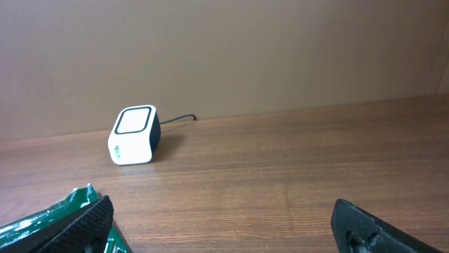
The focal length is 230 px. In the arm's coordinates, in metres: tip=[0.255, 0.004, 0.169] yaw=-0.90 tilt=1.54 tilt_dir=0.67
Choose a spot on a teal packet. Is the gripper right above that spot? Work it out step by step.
Teal packet: at (15, 231)
Spot straight below the gripper: below the picture
Gap right in the picture ≈ -0.325 m
Gap up in the picture ≈ 0.155 m
Picture right, in the arm's axes = (cos(yaw), sin(yaw)) = (cos(-0.90), sin(-0.90)) = (0.622, -0.783)
Picture up, in the arm's axes = (-sin(yaw), cos(yaw)) = (0.783, 0.622)
Move = gap right × picture right + gap up × picture up = -0.325 × (0.622, -0.783) + 0.155 × (0.783, 0.622) = (-0.081, 0.351) m
New position = tip + move = (0.255, 0.004) + (-0.081, 0.351) = (0.174, 0.355) m
Distance to move = √((-0.081)² + 0.351²) = 0.360 m
Lined up (within 0.02 m)? 0.360 ≥ 0.02, so no
